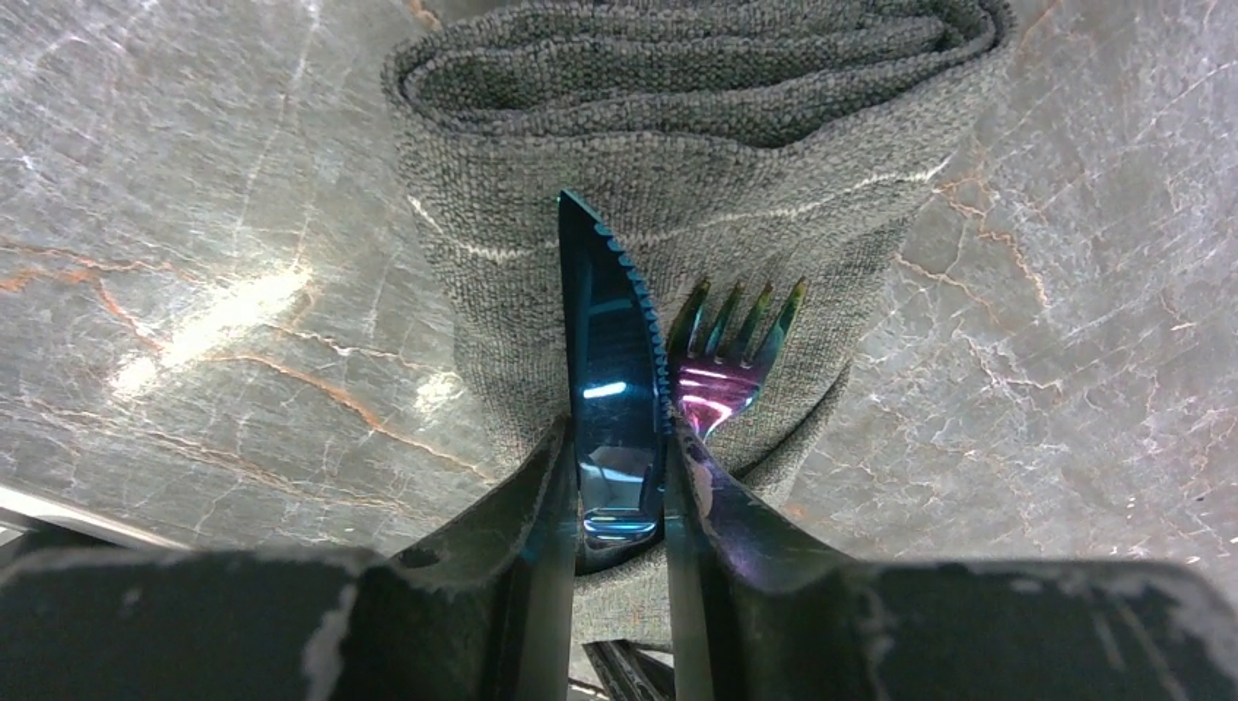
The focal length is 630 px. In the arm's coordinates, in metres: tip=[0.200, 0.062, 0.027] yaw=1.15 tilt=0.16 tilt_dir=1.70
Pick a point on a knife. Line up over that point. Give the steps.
Knife: at (616, 351)
Spot straight below the gripper: (609, 366)
Gap right in the picture ~ -0.001 m
Gap up in the picture ~ 0.035 m
Picture right, in the arm's axes = (cos(yaw), sin(yaw)) = (cos(1.15), sin(1.15)) = (0.408, 0.913)
Picture up, in the arm's axes = (-sin(yaw), cos(yaw)) = (-0.913, 0.408)
Move = gap right * picture right + gap up * picture up = -0.001 * (0.408, 0.913) + 0.035 * (-0.913, 0.408) = (-0.032, 0.013) m
Goal = tip + move = (0.200, 0.062) + (-0.032, 0.013) = (0.168, 0.075) m
Distance to move = sqrt((-0.032)**2 + 0.013**2) = 0.035 m
Lined up already (within 0.02 m)? 0.035 >= 0.02, so no
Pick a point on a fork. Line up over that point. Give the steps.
Fork: at (720, 373)
Spot straight below the gripper: (609, 366)
Gap right in the picture ~ 0.021 m
Gap up in the picture ~ 0.021 m
Picture right, in the arm's axes = (cos(yaw), sin(yaw)) = (cos(1.15), sin(1.15)) = (0.408, 0.913)
Picture up, in the arm's axes = (-sin(yaw), cos(yaw)) = (-0.913, 0.408)
Move = gap right * picture right + gap up * picture up = 0.021 * (0.408, 0.913) + 0.021 * (-0.913, 0.408) = (-0.011, 0.028) m
Goal = tip + move = (0.200, 0.062) + (-0.011, 0.028) = (0.189, 0.090) m
Distance to move = sqrt((-0.011)**2 + 0.028**2) = 0.030 m
Lined up already (within 0.02 m)? 0.030 >= 0.02, so no
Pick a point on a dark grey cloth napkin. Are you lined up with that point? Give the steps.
Dark grey cloth napkin: at (754, 124)
Spot straight below the gripper: (609, 366)
Gap right in the picture ~ 0.018 m
Gap up in the picture ~ 0.080 m
Picture right, in the arm's axes = (cos(yaw), sin(yaw)) = (cos(1.15), sin(1.15)) = (0.408, 0.913)
Picture up, in the arm's axes = (-sin(yaw), cos(yaw)) = (-0.913, 0.408)
Move = gap right * picture right + gap up * picture up = 0.018 * (0.408, 0.913) + 0.080 * (-0.913, 0.408) = (-0.066, 0.049) m
Goal = tip + move = (0.200, 0.062) + (-0.066, 0.049) = (0.134, 0.111) m
Distance to move = sqrt((-0.066)**2 + 0.049**2) = 0.082 m
Lined up (within 0.02 m)? 0.082 >= 0.02, so no
